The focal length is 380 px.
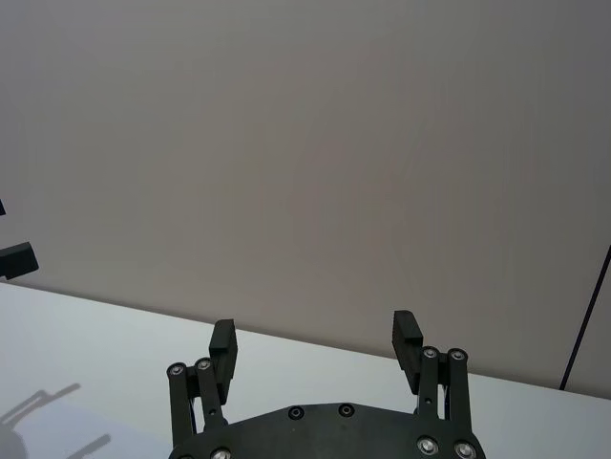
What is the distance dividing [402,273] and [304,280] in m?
0.114

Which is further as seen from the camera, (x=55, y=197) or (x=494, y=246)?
(x=55, y=197)

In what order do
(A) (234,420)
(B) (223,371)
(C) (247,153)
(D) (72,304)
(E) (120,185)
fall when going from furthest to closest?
(D) (72,304)
(E) (120,185)
(C) (247,153)
(A) (234,420)
(B) (223,371)

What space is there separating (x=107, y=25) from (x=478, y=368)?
0.562m

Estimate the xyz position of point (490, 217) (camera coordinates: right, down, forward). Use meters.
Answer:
(0.178, -0.012, 0.363)

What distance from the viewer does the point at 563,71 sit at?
30.5 cm

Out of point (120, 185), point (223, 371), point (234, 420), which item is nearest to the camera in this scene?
point (223, 371)

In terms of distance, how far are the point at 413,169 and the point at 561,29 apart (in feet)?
0.517

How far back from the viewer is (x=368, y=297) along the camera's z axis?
430mm

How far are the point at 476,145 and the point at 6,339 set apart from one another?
590 mm

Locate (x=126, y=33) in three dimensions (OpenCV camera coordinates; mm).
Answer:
(-193, -208, 396)

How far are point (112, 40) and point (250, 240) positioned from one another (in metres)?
0.265

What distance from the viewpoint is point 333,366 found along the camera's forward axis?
1.402 ft

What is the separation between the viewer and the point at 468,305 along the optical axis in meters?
0.404

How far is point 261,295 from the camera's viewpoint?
46.8 cm

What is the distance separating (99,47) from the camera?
0.409m

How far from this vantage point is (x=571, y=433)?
1.190 feet

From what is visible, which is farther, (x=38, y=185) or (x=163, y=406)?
(x=38, y=185)

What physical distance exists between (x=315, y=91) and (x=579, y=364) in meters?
0.403

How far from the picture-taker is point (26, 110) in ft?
1.529

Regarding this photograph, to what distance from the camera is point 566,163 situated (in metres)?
0.328

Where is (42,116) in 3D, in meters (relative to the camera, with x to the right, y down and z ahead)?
(-0.330, -0.141, 0.462)

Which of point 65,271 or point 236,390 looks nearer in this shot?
point 236,390
